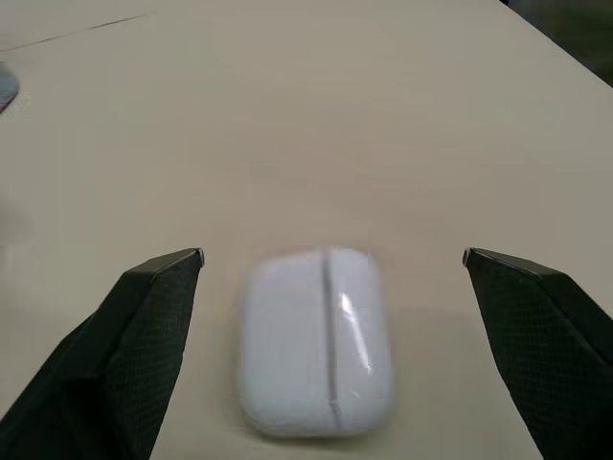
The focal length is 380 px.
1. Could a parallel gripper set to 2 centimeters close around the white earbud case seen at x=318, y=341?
no
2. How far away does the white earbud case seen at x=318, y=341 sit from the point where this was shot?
It's about 0.10 meters away.
